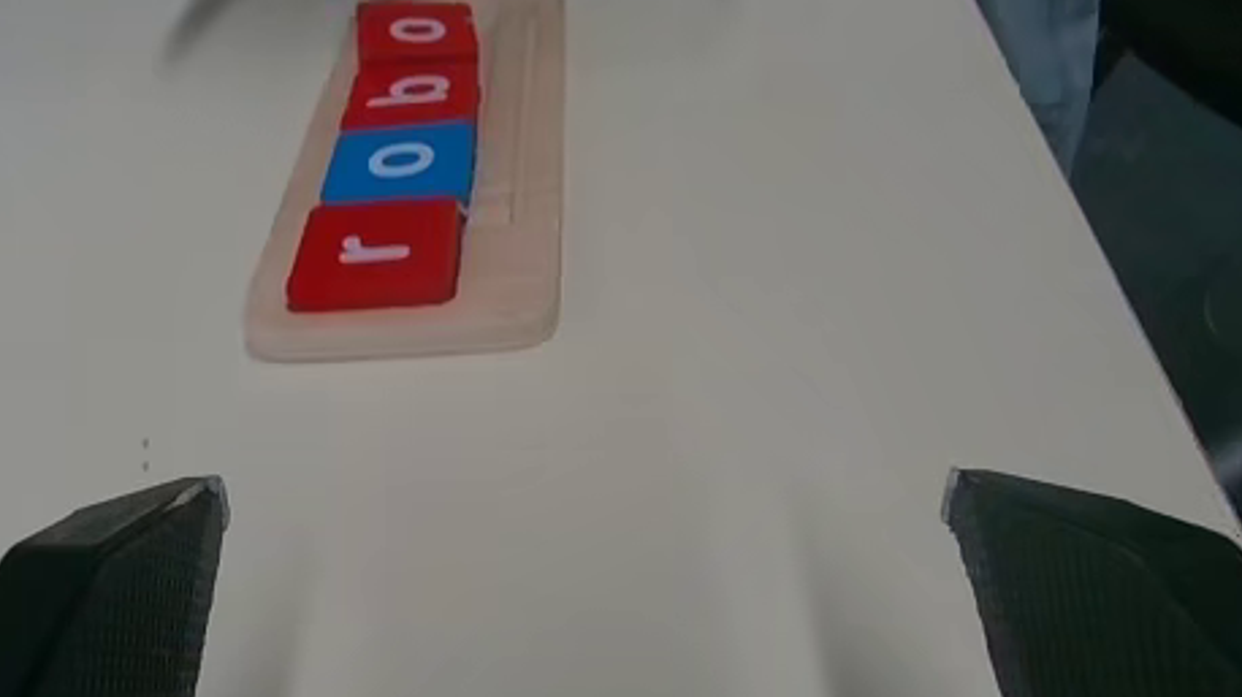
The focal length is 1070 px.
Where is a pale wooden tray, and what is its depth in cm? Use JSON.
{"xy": [503, 310], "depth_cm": 18.4}
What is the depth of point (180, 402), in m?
0.19
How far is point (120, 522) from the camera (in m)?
0.09
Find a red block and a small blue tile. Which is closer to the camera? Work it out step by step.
Red block: at (370, 256), depth ≈ 19.1 cm
Small blue tile: at (381, 164), depth ≈ 21.3 cm
Comparison: 19.1 < 21.3
Closer to the camera: red block
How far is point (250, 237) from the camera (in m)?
0.22
